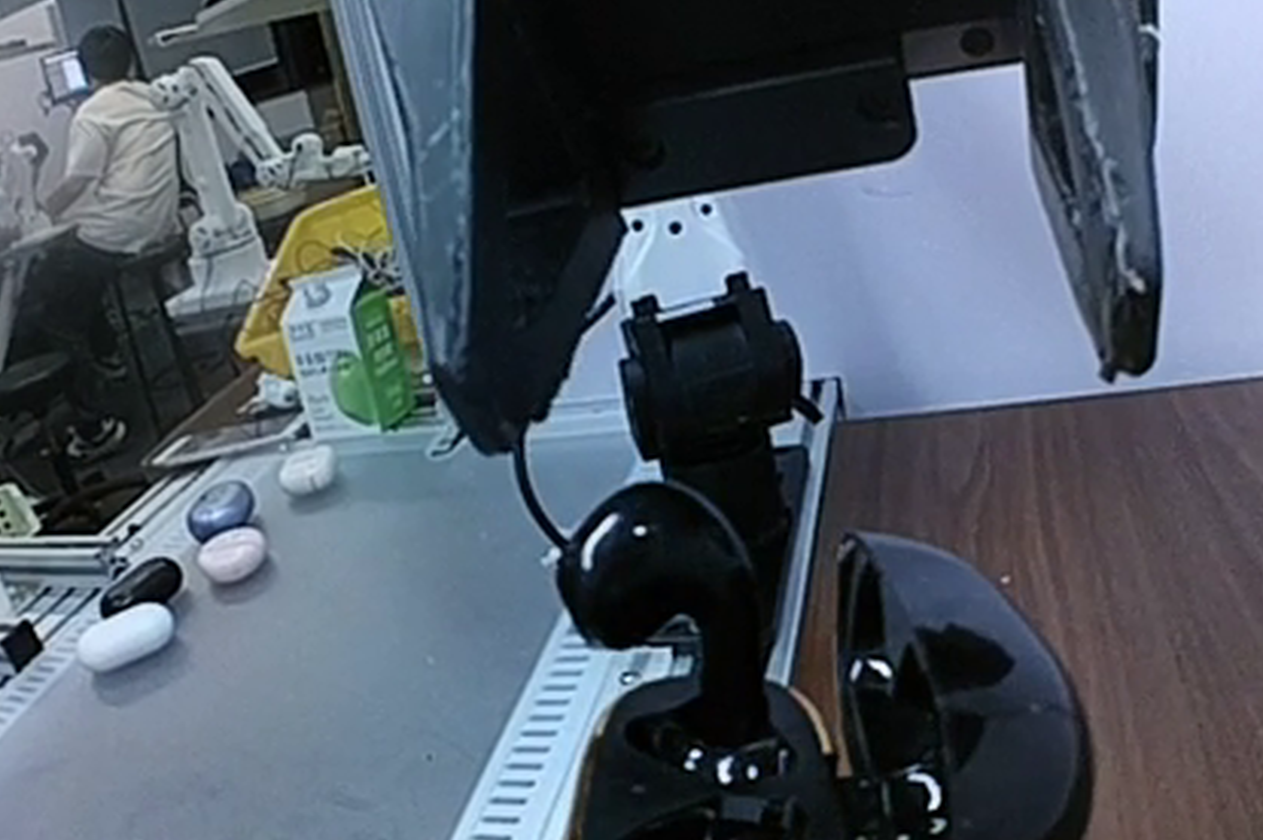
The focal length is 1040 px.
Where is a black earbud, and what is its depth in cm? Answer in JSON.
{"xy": [655, 555], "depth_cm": 9.5}
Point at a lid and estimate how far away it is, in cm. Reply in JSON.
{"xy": [960, 704], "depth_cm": 8.0}
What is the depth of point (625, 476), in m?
0.683
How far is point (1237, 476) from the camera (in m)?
0.529
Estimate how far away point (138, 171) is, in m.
2.969
